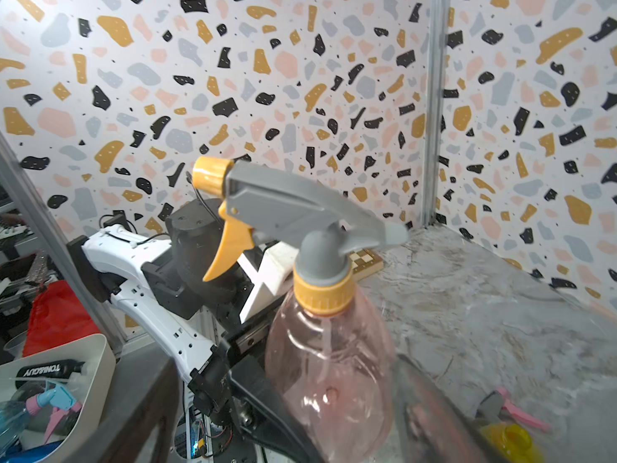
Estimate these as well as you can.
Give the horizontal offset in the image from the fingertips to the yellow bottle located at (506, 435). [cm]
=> 27.5 cm right
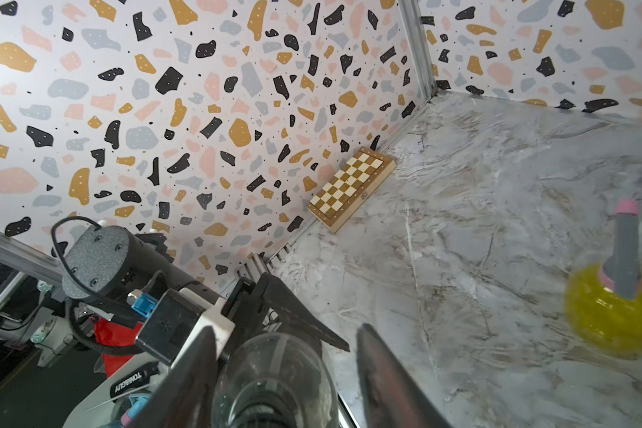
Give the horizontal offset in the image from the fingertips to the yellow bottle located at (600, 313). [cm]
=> 36.9 cm right
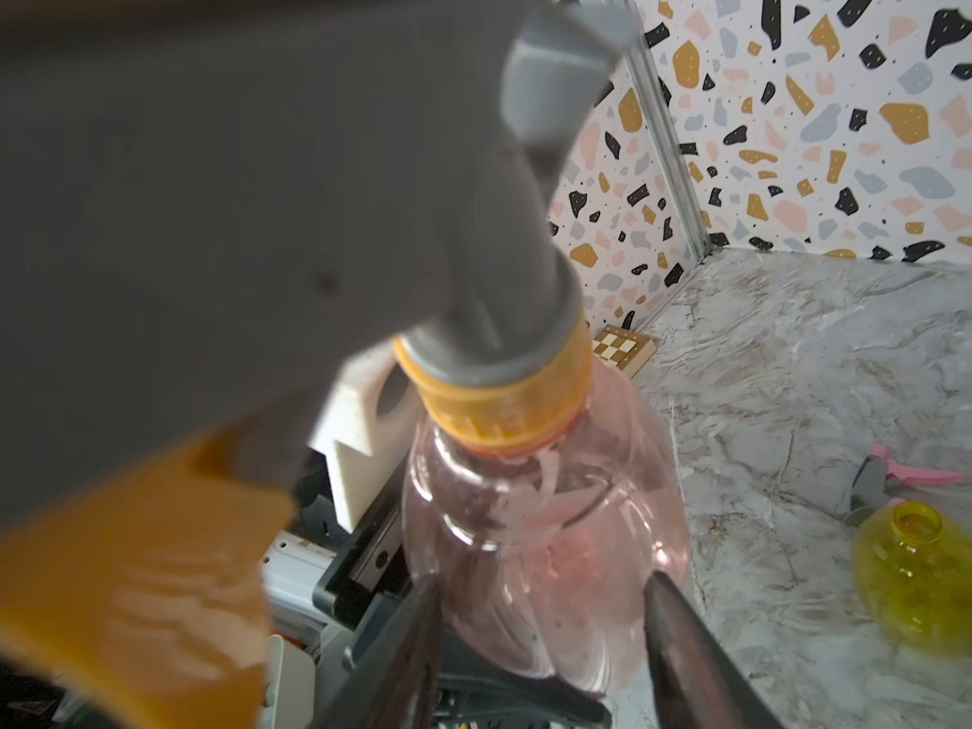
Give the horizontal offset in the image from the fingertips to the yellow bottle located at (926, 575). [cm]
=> 26.4 cm right
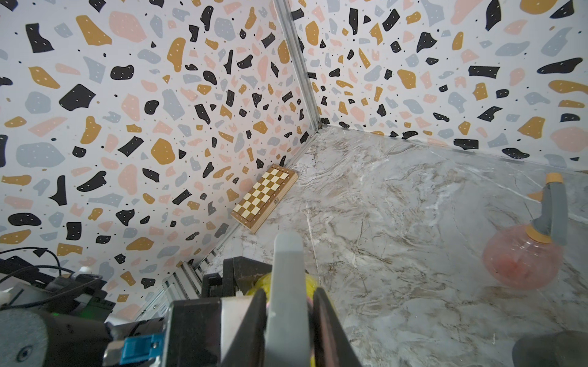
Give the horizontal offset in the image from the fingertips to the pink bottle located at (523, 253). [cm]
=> 36.5 cm right
